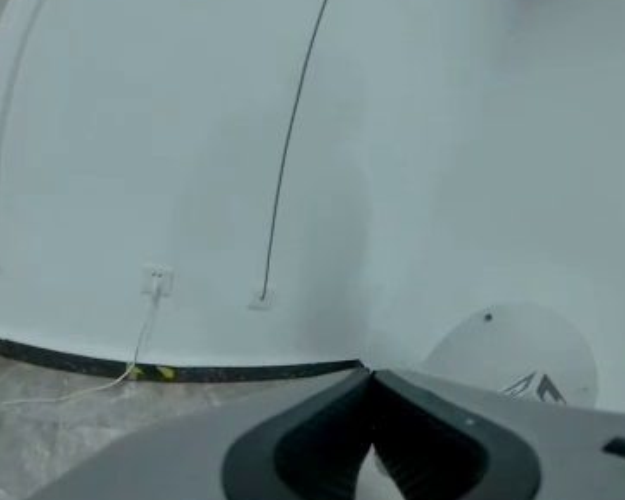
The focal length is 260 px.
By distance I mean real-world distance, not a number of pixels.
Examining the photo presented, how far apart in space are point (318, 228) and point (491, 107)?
912 millimetres

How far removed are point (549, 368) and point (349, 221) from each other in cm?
73.4

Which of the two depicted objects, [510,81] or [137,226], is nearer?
[137,226]

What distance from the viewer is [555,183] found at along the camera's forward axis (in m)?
0.601

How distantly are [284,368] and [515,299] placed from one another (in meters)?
0.931

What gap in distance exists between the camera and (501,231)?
2.465ft

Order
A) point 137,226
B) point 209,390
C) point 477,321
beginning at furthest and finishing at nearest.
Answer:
point 209,390
point 137,226
point 477,321

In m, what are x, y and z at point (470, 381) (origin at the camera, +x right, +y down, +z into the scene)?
(0.353, 0.315, 0.492)

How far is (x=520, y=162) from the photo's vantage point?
72.1 cm

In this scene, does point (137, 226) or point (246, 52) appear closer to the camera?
point (246, 52)

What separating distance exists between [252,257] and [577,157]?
1.115 m

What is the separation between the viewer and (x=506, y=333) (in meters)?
0.454

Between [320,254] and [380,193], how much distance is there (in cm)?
31.1

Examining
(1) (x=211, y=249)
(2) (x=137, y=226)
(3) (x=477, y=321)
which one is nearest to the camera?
(3) (x=477, y=321)

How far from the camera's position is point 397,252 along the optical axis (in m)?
1.058

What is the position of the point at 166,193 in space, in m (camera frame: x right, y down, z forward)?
(-0.395, -0.147, 0.678)

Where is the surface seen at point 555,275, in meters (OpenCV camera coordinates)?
(0.711, 0.079, 0.563)

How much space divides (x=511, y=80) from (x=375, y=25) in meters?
0.673

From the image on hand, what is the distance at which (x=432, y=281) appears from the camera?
3.192 ft

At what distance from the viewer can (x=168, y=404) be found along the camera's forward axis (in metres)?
0.827

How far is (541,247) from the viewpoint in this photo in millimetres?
616

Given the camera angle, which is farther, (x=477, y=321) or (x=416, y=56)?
(x=416, y=56)

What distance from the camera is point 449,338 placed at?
0.568m
